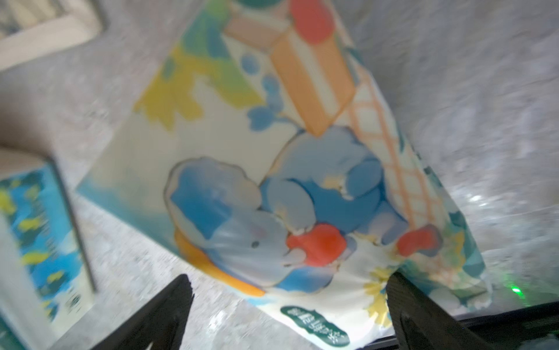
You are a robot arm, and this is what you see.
Question: How far does the camera sit from the spot at pixel column 148, row 335 (inches)? Leave out the unit.
Answer: 2.8

Question: I'd like the distance from the camera to the spot at pixel column 131, row 94. Measure in inches. Leave out the unit.
Answer: 4.4

Question: closer to camera: the spot at pixel column 131, row 94 or the spot at pixel column 347, row 20?
Answer: spot at pixel column 347, row 20

Question: In three-dimensional space, how far apart are the spot at pixel column 481, row 112 and the spot at pixel column 148, row 335 (inches)? Leave out the unit.
Answer: 6.8

Question: the depth at the spot at pixel column 481, row 112 (inches)? Leave out the unit.
Answer: 3.9

Question: The spot at pixel column 57, row 43 — depth (inches)? Leave out the unit.
Answer: 4.0

